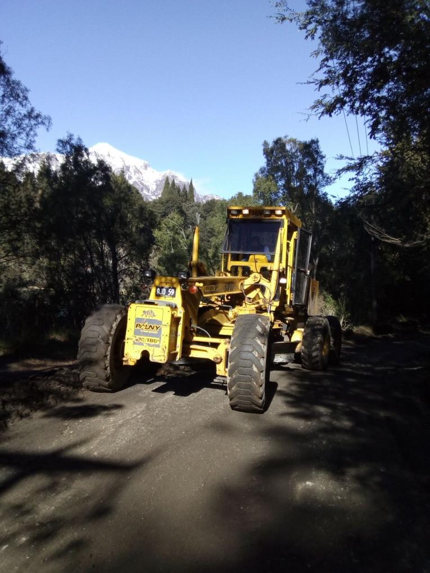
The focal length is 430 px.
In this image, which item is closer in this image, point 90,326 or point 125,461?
point 125,461

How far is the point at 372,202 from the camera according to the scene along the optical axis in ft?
37.8

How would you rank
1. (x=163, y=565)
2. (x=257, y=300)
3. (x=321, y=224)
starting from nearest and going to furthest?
1. (x=163, y=565)
2. (x=257, y=300)
3. (x=321, y=224)

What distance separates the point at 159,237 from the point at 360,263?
13.4m

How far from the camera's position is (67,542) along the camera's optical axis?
121 inches

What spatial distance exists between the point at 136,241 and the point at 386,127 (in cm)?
1094

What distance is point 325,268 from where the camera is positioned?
27.6 metres

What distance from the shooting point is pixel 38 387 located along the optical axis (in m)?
6.34

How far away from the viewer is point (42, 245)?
14070 millimetres

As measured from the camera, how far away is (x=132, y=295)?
58.4 feet

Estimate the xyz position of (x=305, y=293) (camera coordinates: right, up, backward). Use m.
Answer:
(1.86, -0.14, -8.80)

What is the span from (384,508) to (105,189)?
15206 mm

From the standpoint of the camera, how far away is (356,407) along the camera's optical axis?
6.17m

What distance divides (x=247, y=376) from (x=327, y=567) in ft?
8.88

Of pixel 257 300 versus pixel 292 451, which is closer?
pixel 292 451

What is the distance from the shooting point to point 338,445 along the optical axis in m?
4.71

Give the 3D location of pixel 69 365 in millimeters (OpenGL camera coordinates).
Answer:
(-2993, -1630, -8828)

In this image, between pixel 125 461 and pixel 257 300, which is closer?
pixel 125 461

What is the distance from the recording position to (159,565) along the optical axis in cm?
282

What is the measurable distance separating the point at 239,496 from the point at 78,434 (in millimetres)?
2239

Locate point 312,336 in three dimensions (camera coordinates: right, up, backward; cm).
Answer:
(191, -98, -842)

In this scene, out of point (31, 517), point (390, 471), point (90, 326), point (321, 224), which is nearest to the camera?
point (31, 517)

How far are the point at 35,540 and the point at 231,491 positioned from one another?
1.58 m
